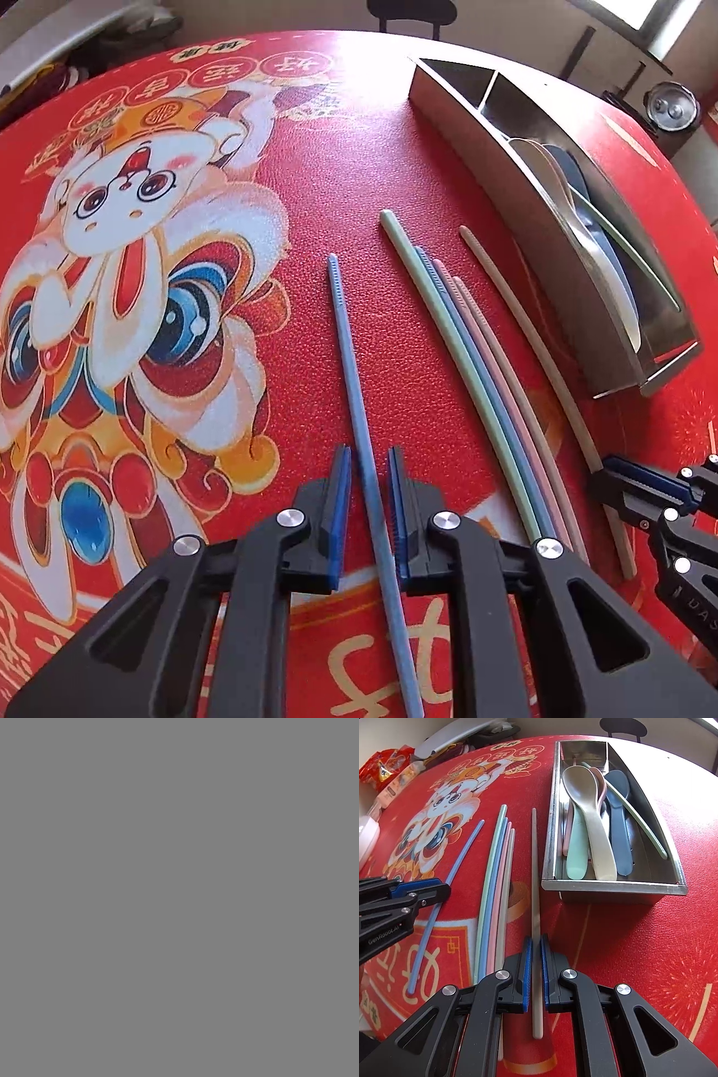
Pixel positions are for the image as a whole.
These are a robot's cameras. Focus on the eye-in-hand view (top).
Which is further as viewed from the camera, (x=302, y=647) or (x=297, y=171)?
(x=297, y=171)

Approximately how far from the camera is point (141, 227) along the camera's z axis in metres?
0.155

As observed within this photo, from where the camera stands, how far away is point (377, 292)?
0.156 metres

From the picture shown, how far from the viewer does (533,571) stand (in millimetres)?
60

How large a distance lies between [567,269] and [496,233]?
51 millimetres

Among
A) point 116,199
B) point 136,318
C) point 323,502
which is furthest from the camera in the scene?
point 116,199

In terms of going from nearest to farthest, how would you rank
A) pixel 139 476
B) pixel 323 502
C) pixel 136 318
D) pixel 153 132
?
pixel 323 502, pixel 139 476, pixel 136 318, pixel 153 132

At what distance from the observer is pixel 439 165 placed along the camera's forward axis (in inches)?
7.63

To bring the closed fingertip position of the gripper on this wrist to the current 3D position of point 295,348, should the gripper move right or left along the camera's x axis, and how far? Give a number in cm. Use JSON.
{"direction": "left", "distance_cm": 3.0}

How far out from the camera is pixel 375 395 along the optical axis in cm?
14.0

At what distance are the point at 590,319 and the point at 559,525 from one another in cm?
10.0

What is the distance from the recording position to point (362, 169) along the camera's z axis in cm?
18.3

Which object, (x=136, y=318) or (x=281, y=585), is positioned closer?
(x=281, y=585)

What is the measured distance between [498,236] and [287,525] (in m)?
0.183

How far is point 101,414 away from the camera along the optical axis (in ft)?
0.400

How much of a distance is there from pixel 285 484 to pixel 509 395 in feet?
0.340

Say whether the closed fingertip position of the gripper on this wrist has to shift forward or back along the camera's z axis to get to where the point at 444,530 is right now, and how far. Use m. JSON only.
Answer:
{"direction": "back", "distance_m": 0.055}

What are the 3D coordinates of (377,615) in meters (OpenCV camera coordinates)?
(0.007, 0.104, 0.110)

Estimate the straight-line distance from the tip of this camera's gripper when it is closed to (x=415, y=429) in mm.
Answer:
24

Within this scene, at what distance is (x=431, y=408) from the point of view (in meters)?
0.141

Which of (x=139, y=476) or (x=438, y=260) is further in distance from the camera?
(x=438, y=260)

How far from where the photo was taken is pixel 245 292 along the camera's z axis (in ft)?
0.488

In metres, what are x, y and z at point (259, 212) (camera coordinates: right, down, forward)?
(-0.053, -0.078, 0.164)

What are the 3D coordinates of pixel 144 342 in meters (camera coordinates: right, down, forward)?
(-0.100, -0.008, 0.135)

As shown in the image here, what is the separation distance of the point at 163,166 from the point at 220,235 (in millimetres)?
88

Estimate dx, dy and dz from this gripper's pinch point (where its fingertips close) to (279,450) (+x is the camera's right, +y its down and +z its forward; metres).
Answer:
(-0.034, -0.002, -0.001)

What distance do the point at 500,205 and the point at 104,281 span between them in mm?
232
